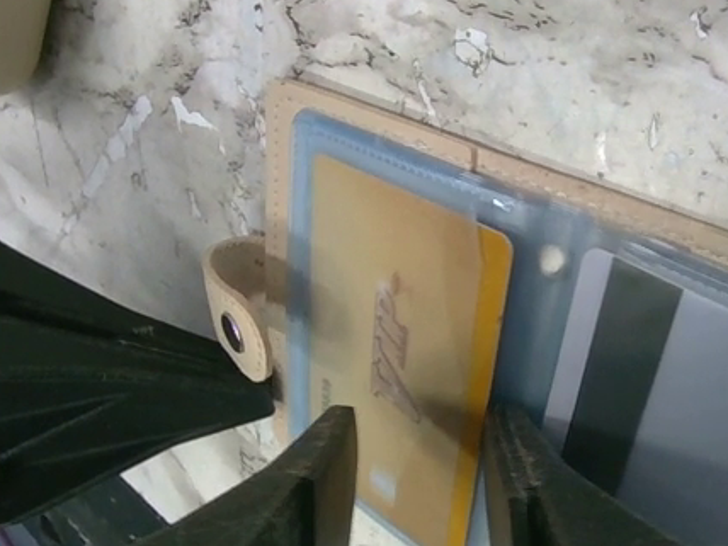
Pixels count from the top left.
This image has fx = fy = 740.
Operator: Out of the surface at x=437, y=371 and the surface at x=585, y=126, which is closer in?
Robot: The surface at x=585, y=126 is the nearer one.
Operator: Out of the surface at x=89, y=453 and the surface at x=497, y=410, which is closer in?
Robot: The surface at x=497, y=410 is the nearer one.
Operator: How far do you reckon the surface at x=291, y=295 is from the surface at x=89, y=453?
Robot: My estimate is 6.6 centimetres.
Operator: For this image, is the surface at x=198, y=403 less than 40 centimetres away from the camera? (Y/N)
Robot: Y
